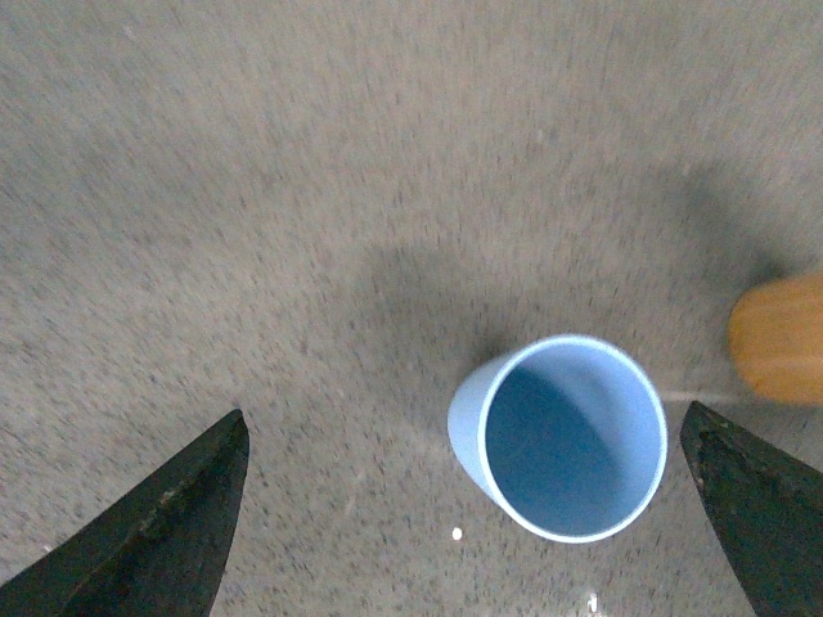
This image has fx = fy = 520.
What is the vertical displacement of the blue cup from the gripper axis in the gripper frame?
Looking through the wrist camera, the vertical separation between the gripper's forward line and the blue cup is 8.9 centimetres down.

